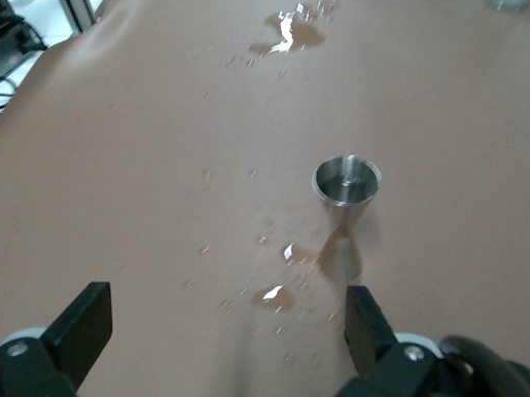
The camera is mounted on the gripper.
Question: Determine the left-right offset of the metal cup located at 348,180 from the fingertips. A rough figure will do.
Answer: My estimate is 3 inches to the right.

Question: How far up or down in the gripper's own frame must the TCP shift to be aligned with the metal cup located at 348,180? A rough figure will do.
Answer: It's 1 inch up.

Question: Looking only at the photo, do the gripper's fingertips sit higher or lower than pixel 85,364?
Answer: The gripper's fingertips are higher in the photo.

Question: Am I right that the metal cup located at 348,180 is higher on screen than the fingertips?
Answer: Yes.

